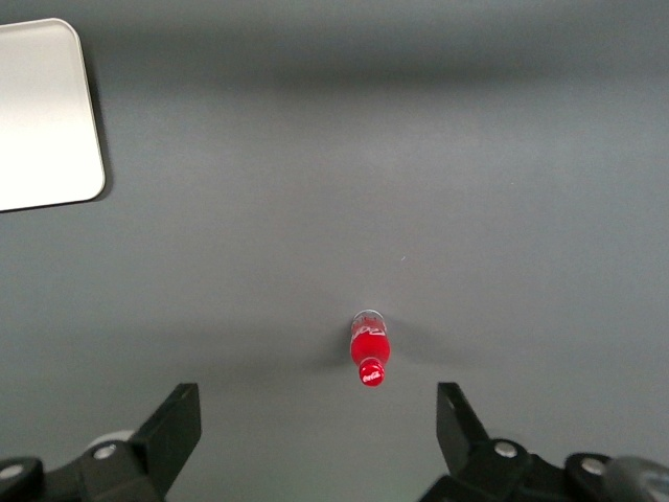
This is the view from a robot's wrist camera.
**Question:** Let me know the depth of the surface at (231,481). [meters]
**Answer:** 0.687 meters

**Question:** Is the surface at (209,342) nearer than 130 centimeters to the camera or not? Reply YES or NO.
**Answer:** YES

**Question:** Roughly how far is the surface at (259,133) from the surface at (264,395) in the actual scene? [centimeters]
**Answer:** 40.2 centimeters

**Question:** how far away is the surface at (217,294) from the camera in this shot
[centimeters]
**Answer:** 63.2 centimeters

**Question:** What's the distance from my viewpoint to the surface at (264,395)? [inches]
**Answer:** 25.7 inches

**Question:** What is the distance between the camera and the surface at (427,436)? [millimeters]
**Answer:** 671 millimeters

